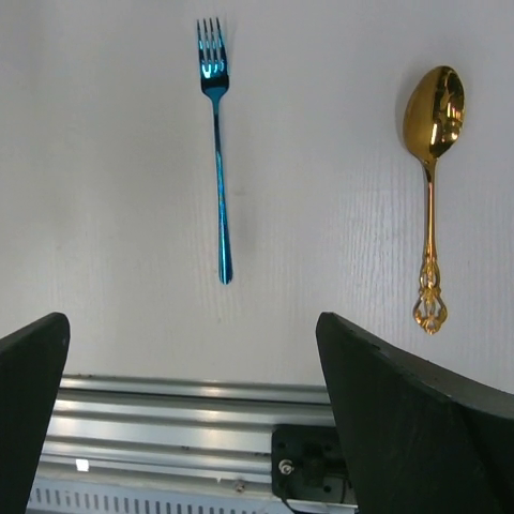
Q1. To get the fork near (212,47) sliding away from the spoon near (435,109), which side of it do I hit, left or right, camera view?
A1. right

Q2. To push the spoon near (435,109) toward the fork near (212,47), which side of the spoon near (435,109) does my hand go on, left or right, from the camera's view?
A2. right

